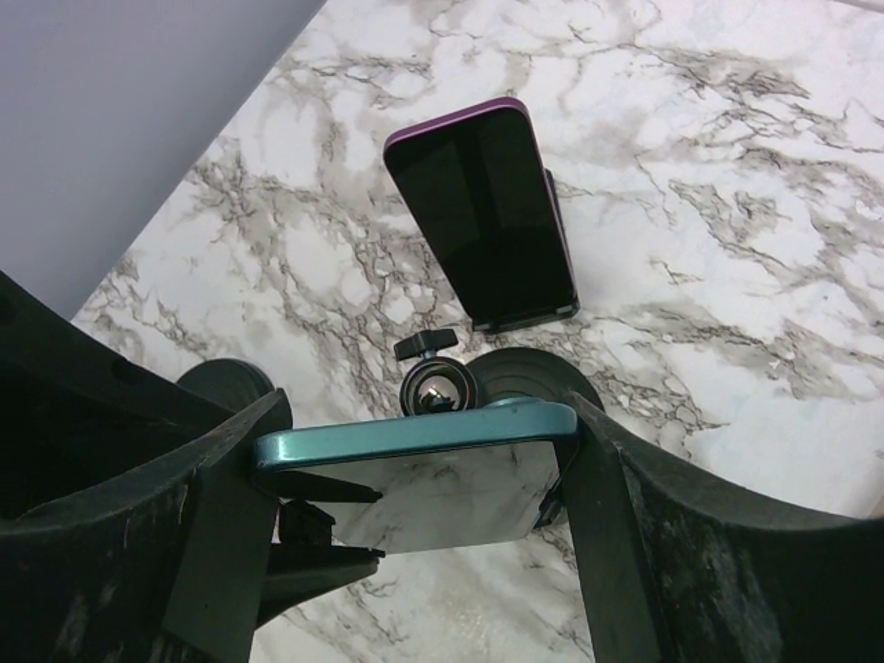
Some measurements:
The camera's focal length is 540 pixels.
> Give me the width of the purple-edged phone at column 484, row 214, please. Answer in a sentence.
The span of the purple-edged phone at column 484, row 214 from edge to edge is 73 millimeters.
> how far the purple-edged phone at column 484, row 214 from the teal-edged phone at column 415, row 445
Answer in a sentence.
The vector from the purple-edged phone at column 484, row 214 to the teal-edged phone at column 415, row 445 has a length of 200 millimeters.
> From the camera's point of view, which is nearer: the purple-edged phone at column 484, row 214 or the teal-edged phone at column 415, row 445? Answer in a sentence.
Checking the purple-edged phone at column 484, row 214 against the teal-edged phone at column 415, row 445, the one with less depth is the teal-edged phone.
